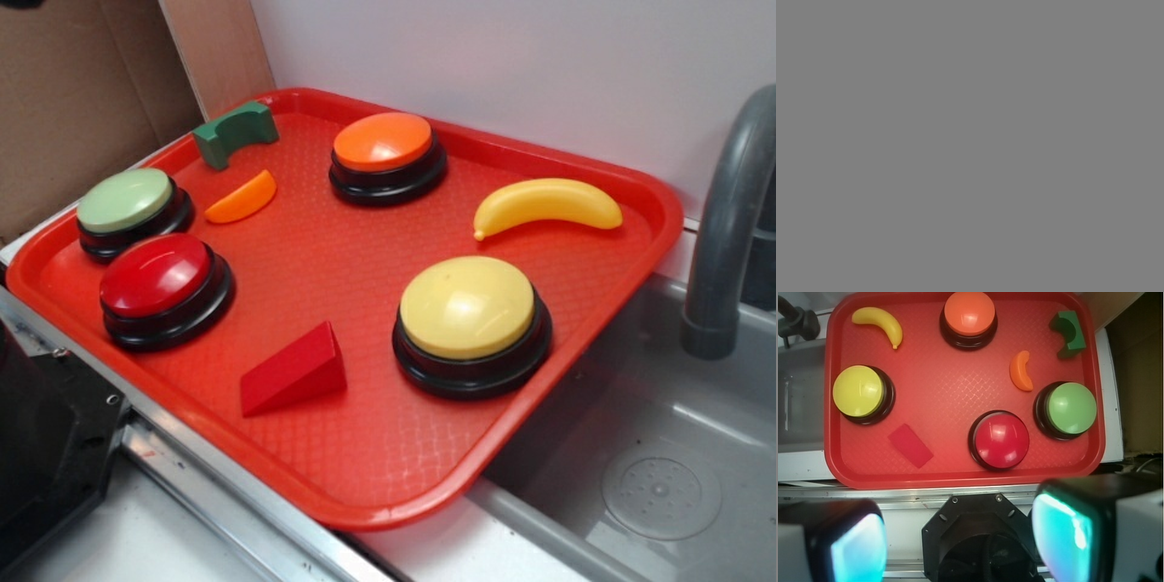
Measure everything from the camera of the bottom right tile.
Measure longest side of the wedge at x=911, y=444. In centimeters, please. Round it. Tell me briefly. Somewhere around 6 centimeters.
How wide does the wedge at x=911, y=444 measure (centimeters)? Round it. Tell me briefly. About 3 centimeters, judging by the image.
